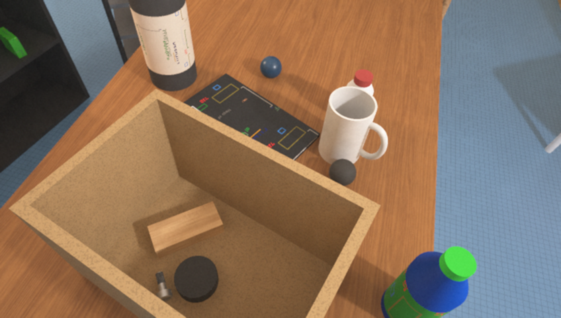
the bolt located at [163, 288] → the surface at [42, 216] length (centimetres): 17.6
estimated depth of the bolt located at [163, 288] (centimetres): 46.2
distant one of the surface at [277, 36], the cylinder located at [196, 279]: surface at [277, 36]
